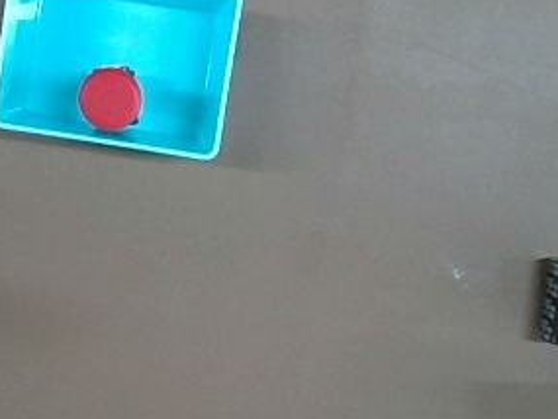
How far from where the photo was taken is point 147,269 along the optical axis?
0.544 meters

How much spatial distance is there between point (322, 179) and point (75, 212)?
0.587 ft

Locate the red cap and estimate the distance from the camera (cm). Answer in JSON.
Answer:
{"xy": [112, 98], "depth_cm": 44.5}

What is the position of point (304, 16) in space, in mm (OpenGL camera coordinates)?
(17, 137, -539)

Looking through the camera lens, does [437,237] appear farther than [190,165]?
Yes

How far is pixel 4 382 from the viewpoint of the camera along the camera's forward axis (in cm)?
53.7

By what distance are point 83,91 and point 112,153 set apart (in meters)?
0.091

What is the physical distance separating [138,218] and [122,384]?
12.4cm

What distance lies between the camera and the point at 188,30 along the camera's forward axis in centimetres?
52.5

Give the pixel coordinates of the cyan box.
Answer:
(210, 75)

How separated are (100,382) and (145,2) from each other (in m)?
0.275

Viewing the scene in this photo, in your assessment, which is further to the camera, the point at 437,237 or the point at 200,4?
the point at 437,237

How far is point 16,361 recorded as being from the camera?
0.536 metres

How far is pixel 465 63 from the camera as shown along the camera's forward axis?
0.563 meters

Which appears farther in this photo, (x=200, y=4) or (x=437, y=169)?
(x=437, y=169)

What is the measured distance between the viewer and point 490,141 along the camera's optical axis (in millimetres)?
575

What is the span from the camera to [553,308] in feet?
1.912

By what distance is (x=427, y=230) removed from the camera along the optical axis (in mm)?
576

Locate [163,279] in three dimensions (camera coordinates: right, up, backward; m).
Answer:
(-0.084, -0.050, -0.547)
